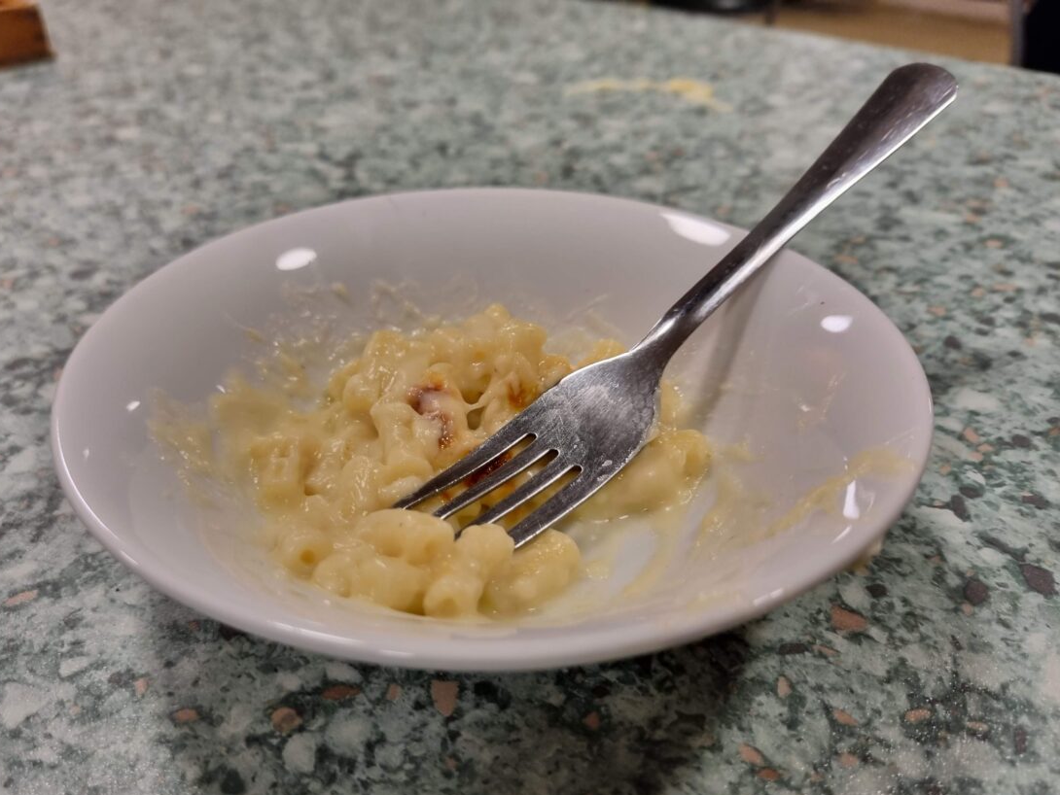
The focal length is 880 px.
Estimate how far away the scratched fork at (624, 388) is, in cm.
21.0
